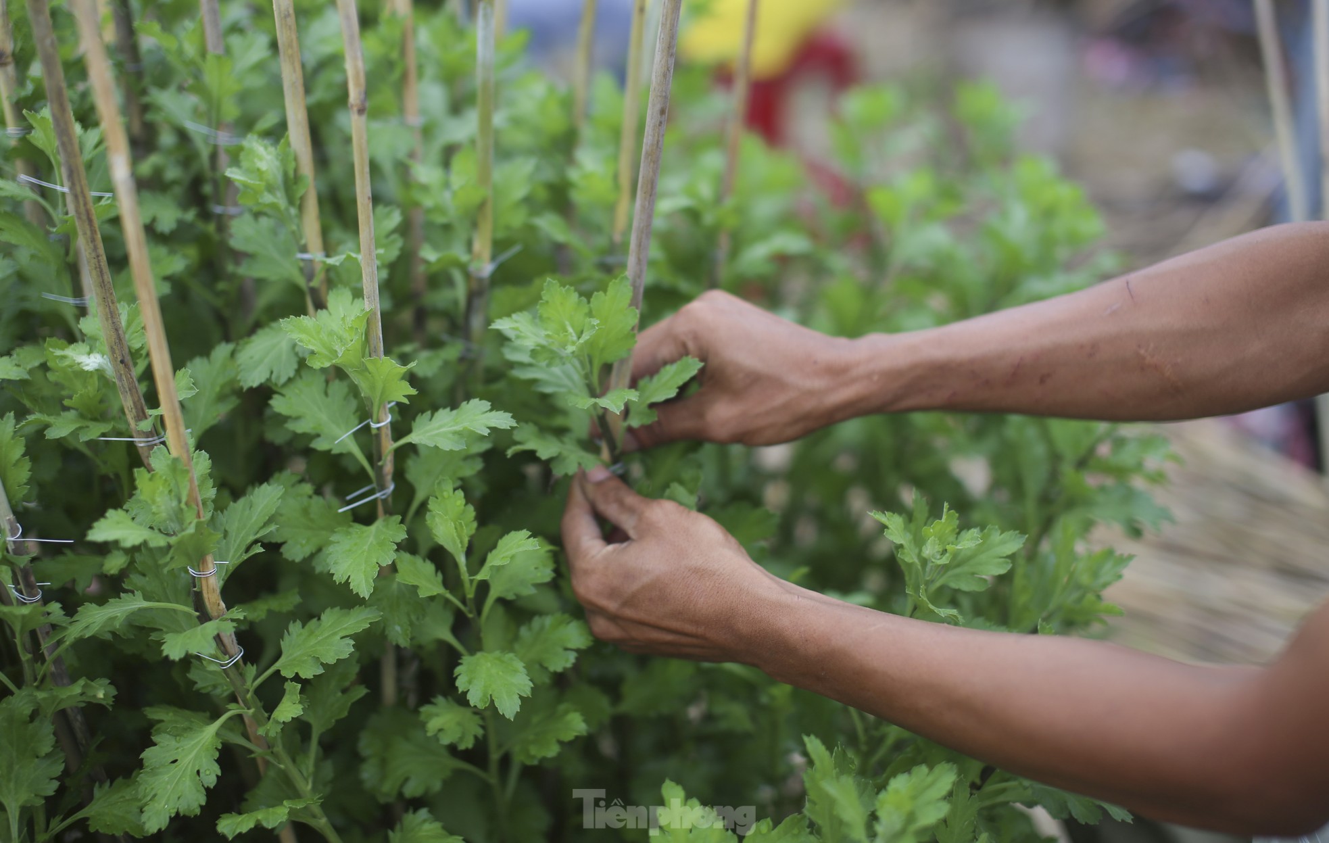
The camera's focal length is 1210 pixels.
Along the camera's viewing axis, the serrated leaf at (456,426) is 63 cm out.
The green leaf at (178,767) appears at a camera distance of 60 cm.
The camera is separated from the spot at pixel (209,127) by 74 cm.
Taking depth into account, the spot at pixel (209,127) and the serrated leaf at (456,426) are 27 cm apart.
